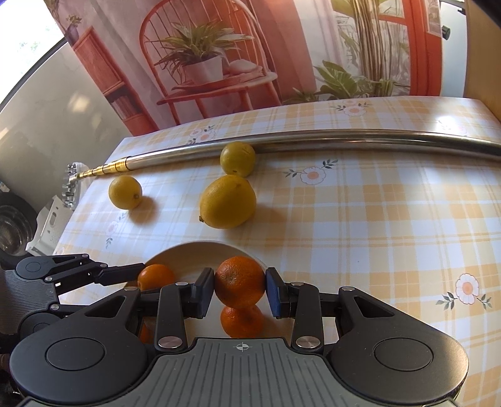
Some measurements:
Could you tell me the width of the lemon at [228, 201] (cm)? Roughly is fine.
6cm

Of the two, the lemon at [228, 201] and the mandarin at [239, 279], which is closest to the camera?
The mandarin

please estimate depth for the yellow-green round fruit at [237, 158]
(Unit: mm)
283mm

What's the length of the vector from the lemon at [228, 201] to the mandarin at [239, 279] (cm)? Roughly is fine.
11cm

